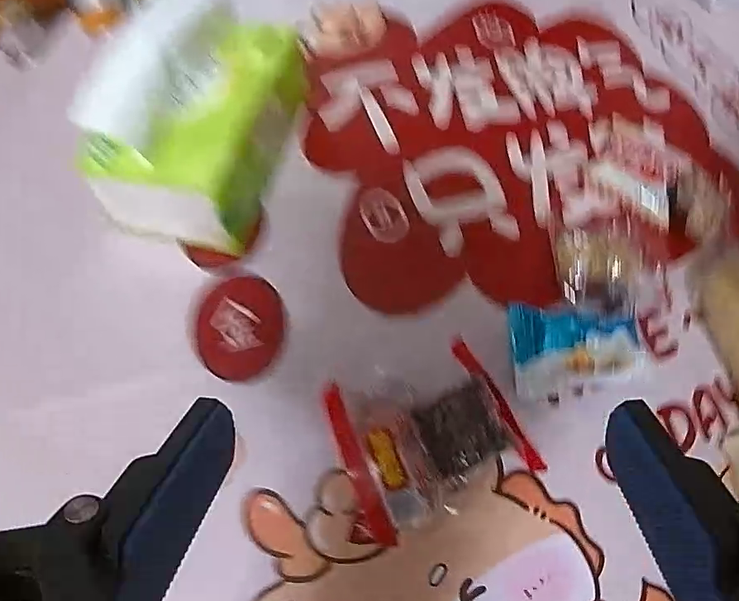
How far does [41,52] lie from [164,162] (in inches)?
12.90

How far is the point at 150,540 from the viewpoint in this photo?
2.98 inches

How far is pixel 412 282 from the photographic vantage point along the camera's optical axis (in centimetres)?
28.2

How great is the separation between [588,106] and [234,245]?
27.4 centimetres

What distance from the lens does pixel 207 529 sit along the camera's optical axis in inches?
9.01

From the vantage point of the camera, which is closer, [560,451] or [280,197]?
[560,451]

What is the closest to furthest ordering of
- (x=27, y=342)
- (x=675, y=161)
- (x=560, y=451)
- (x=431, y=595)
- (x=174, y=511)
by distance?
(x=174, y=511)
(x=431, y=595)
(x=560, y=451)
(x=27, y=342)
(x=675, y=161)

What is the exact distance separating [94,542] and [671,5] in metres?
0.619

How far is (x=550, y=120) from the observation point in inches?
13.08

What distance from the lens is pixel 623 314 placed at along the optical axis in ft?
0.838

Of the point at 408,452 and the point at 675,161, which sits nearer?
the point at 408,452

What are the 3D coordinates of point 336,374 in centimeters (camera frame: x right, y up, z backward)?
(-1.7, -3.8, -26.1)

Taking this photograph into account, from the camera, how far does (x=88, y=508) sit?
0.245 ft

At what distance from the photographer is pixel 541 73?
1.160ft

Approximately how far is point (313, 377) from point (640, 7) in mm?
478

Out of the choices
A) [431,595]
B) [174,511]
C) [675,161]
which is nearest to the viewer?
[174,511]

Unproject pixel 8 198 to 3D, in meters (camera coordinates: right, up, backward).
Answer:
(-0.282, 0.072, -0.316)

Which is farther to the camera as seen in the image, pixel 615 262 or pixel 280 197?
pixel 280 197

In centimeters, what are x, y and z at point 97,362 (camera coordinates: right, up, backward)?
(-15.9, -3.8, -26.5)

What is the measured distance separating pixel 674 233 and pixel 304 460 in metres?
0.269

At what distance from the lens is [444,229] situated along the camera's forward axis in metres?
0.296

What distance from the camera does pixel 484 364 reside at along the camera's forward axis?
0.857 ft

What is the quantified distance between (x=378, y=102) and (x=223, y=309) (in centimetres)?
17.9
